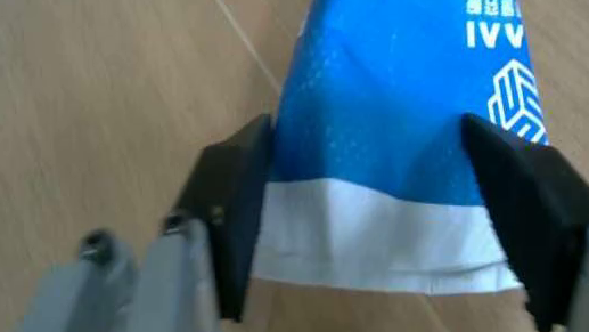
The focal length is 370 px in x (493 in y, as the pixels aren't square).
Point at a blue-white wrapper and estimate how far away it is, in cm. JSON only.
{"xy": [414, 40], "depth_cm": 12.2}
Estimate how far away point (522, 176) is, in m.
0.088
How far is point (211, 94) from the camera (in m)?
0.179
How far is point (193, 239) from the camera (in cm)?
7.4
